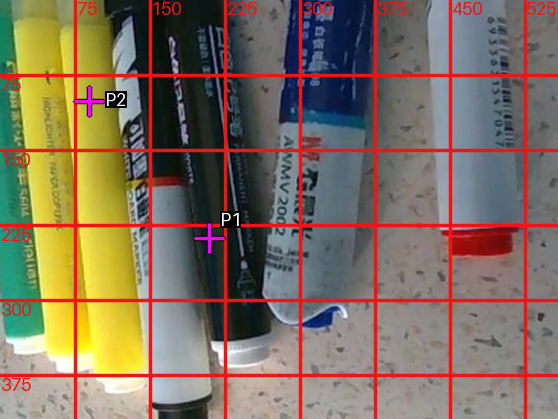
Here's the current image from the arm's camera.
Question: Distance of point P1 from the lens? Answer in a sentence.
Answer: Its depth is about 5.6 in.

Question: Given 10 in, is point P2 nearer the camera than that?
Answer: Yes

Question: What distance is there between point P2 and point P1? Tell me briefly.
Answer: Somewhere around 2.0 in.

